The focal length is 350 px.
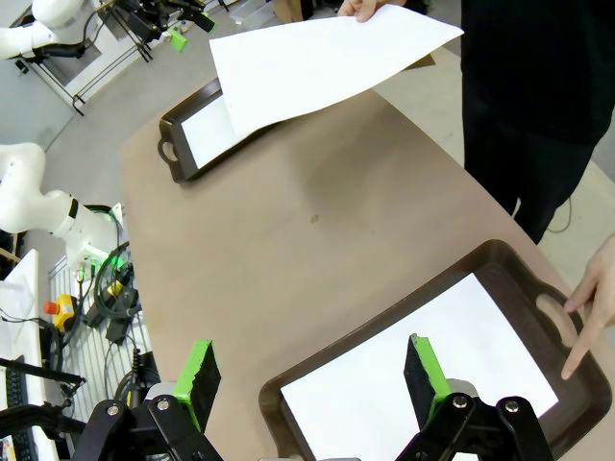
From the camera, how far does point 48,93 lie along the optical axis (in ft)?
10.925

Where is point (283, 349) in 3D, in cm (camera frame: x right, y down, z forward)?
(-3.5, 15.1, 47.4)

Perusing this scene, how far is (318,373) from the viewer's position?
43.8 cm

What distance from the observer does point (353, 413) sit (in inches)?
15.76

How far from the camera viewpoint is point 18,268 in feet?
3.319

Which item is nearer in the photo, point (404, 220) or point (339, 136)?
point (404, 220)

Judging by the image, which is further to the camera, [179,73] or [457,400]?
[179,73]

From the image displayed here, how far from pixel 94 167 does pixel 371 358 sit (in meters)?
3.231

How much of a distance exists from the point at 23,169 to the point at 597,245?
197.3cm

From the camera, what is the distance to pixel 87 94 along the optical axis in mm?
3711

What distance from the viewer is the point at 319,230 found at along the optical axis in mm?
539

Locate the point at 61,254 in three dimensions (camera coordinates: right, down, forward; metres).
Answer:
(-2.013, 0.096, 2.332)

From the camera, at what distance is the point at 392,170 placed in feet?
1.789

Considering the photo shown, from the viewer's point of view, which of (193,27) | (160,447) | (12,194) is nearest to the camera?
(160,447)

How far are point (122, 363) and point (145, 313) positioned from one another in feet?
0.803

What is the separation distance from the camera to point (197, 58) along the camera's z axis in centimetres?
298.8

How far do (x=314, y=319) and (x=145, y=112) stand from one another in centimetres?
308.2

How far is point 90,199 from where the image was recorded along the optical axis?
2.528m

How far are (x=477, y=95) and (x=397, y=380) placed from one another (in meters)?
0.568

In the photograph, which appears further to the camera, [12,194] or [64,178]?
[64,178]

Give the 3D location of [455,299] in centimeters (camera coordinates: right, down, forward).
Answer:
(19.0, 7.4, 42.1)

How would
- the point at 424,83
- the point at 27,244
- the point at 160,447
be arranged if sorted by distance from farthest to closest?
the point at 27,244 → the point at 424,83 → the point at 160,447

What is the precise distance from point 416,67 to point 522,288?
6.182ft
